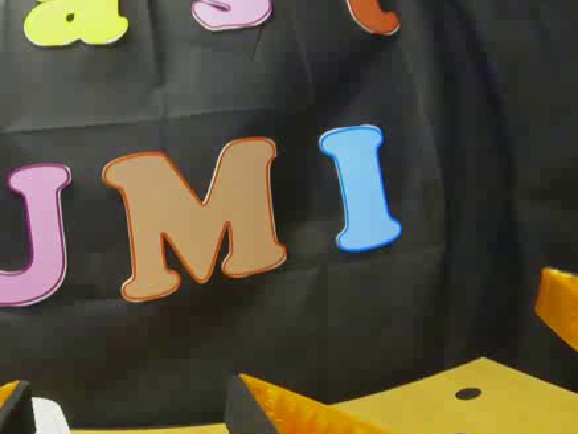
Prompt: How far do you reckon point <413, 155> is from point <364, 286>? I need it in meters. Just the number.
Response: 0.308

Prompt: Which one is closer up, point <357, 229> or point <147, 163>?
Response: point <147, 163>

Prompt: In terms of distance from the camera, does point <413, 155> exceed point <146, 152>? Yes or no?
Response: Yes

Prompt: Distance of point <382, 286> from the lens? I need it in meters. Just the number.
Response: 0.815

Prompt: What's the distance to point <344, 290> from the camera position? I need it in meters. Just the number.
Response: 0.802

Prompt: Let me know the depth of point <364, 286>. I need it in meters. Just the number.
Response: 0.810

